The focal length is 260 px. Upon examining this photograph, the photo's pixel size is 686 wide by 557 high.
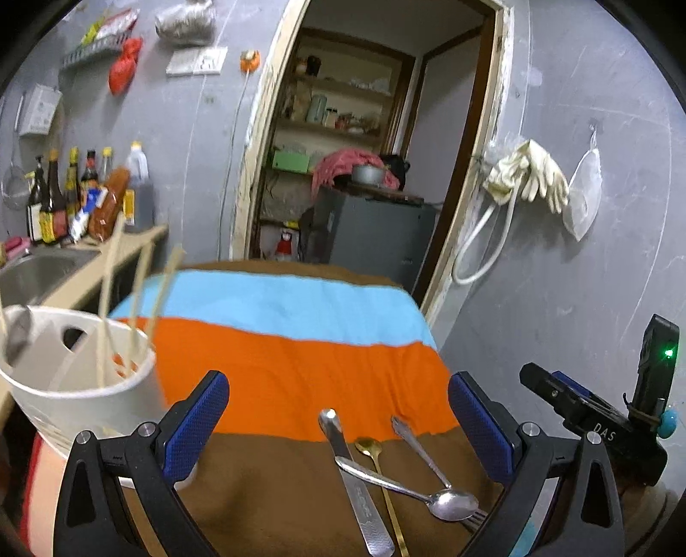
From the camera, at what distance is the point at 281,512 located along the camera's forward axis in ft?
0.501

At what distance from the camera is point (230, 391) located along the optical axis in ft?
0.815

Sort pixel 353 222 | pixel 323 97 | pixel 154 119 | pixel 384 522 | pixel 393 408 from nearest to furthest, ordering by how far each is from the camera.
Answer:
pixel 384 522 → pixel 393 408 → pixel 154 119 → pixel 353 222 → pixel 323 97

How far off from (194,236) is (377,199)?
793 millimetres

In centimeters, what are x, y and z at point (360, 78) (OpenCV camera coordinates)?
(16.5, -171.2, 151.3)

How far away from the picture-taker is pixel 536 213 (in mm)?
620

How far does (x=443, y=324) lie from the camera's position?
39.67 inches

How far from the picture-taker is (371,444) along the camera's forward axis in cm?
23.4

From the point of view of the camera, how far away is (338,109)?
1645 millimetres

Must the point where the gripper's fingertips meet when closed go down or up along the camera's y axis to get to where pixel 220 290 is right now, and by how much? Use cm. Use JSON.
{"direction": "up", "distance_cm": 4.7}

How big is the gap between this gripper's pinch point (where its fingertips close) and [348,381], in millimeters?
191

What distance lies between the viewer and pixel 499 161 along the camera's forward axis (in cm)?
61.3

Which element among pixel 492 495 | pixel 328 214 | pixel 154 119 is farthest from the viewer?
pixel 328 214

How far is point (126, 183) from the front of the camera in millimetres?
465

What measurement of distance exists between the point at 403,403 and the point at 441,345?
84.7 centimetres

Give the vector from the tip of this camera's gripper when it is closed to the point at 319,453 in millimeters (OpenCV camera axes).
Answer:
(-18, 109, 84)

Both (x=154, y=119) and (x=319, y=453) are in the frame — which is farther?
(x=154, y=119)

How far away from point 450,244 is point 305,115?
1.502 m

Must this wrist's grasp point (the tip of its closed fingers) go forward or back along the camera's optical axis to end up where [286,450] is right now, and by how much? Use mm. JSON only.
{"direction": "forward", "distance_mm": 79}

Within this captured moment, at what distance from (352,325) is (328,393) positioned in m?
0.138

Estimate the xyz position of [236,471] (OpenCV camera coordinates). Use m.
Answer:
(-0.087, 0.147, 0.177)

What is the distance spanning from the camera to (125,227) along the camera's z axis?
52.2 centimetres

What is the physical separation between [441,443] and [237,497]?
21.7 cm

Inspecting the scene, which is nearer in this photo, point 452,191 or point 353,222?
point 452,191

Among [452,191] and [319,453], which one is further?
[452,191]

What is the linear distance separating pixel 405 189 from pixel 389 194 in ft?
1.776

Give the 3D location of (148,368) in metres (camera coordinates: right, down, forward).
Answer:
(-0.097, 0.036, 0.105)
